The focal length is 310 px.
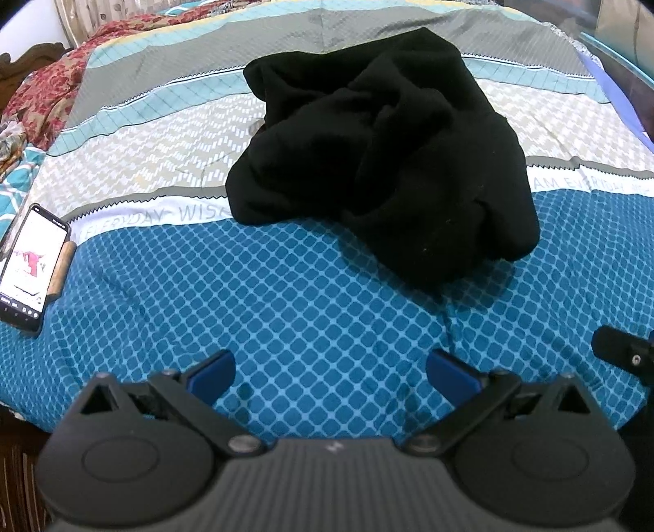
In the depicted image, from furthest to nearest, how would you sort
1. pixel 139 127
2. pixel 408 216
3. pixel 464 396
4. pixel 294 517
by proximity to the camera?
pixel 139 127 → pixel 408 216 → pixel 464 396 → pixel 294 517

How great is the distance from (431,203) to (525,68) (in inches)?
23.26

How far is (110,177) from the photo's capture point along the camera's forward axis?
1.079ft

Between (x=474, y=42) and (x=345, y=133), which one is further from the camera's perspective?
(x=474, y=42)

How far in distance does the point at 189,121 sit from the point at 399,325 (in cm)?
43.5

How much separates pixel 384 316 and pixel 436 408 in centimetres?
6.9

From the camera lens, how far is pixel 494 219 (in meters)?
0.148

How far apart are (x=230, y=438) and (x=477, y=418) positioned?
62mm

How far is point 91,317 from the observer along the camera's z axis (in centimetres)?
20.5

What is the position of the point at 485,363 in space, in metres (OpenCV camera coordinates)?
(0.095, 0.052, 0.172)

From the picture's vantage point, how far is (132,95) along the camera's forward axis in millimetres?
438

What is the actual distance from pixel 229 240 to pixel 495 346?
0.220 meters

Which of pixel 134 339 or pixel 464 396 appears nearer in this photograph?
pixel 464 396

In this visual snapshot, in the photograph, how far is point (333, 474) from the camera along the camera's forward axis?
0.051 meters

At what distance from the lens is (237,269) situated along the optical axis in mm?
230

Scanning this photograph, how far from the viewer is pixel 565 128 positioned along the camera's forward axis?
1.055 feet

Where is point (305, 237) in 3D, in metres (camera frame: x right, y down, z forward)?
(-0.024, -0.035, 0.239)

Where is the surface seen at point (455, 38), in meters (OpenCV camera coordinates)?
(0.248, -0.501, 0.444)

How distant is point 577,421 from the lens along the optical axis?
0.175 feet

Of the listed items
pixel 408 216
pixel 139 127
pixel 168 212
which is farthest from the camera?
pixel 139 127

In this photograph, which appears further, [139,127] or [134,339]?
[139,127]

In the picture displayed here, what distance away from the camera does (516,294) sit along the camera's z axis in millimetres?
193

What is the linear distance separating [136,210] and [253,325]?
0.205 m
